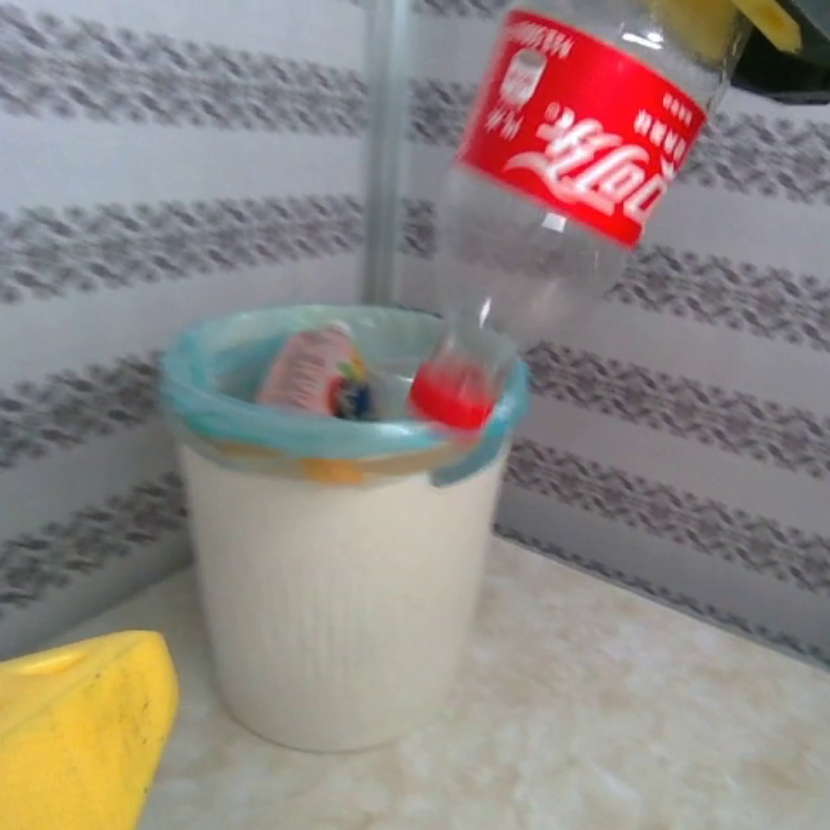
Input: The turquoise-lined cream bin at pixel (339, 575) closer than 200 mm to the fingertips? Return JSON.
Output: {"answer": false}
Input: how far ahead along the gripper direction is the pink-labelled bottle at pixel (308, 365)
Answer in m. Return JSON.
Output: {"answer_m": 0.405}
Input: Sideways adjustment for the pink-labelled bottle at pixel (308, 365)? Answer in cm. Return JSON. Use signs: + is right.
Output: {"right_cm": -15.4}
